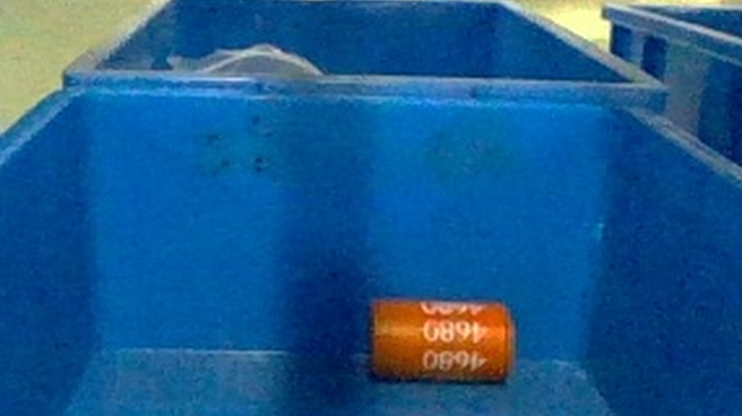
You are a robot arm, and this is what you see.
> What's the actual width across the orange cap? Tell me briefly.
The breadth of the orange cap is about 0.044 meters.
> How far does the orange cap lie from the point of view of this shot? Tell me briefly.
The estimated depth of the orange cap from the camera is 0.581 meters.
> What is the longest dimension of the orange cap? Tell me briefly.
The longest measurement of the orange cap is around 0.079 meters.
